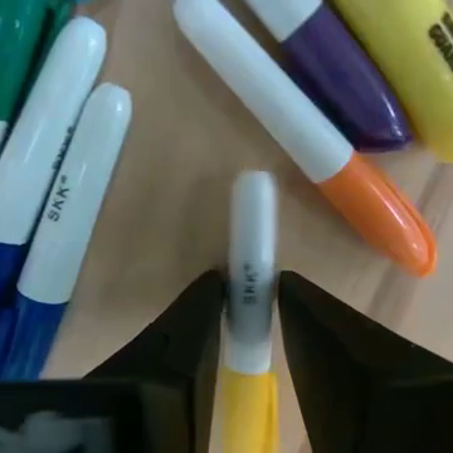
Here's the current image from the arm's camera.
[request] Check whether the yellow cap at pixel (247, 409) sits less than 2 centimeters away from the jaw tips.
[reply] no
